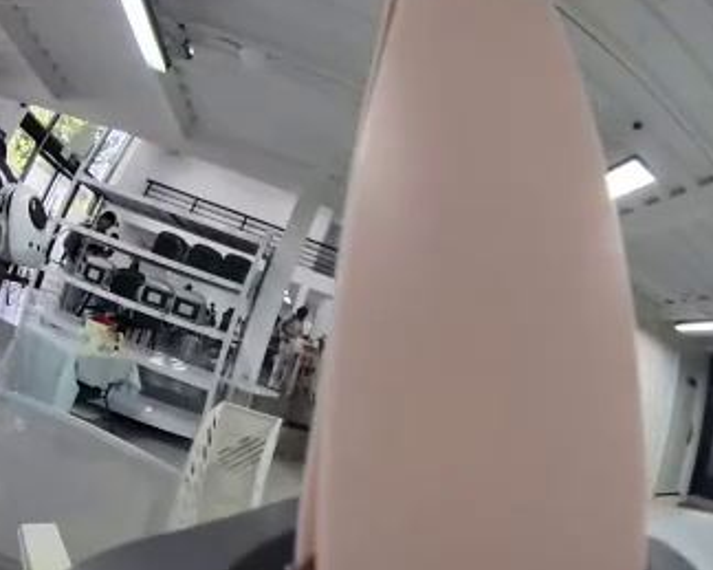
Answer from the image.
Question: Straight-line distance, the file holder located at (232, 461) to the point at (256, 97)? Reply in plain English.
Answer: Between the file holder located at (232, 461) and the point at (256, 97), the distance is 3.04 meters.

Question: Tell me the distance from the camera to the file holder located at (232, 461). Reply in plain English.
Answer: The file holder located at (232, 461) is at a depth of 0.39 meters.

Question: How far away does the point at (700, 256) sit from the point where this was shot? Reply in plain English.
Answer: In this image, the depth of the point at (700, 256) is roughly 2.04 meters.

